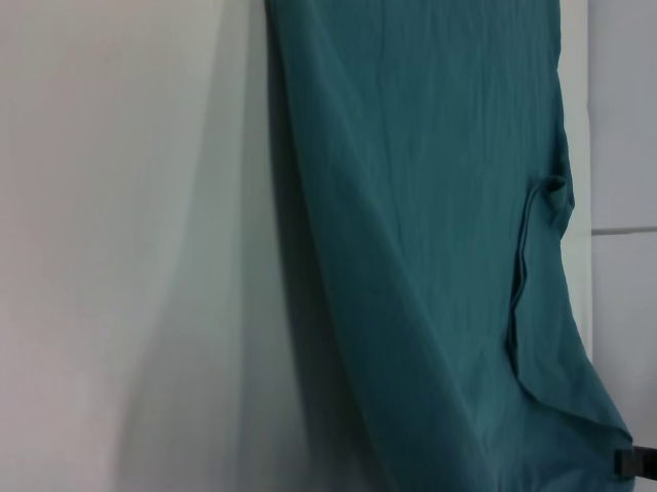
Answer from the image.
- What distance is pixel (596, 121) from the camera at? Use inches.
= 35.7
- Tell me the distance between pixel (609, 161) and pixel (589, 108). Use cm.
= 8.6
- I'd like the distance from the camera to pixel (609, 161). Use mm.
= 888
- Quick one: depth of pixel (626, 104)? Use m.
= 0.888
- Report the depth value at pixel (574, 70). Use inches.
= 31.3
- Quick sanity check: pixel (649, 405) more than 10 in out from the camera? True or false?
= True
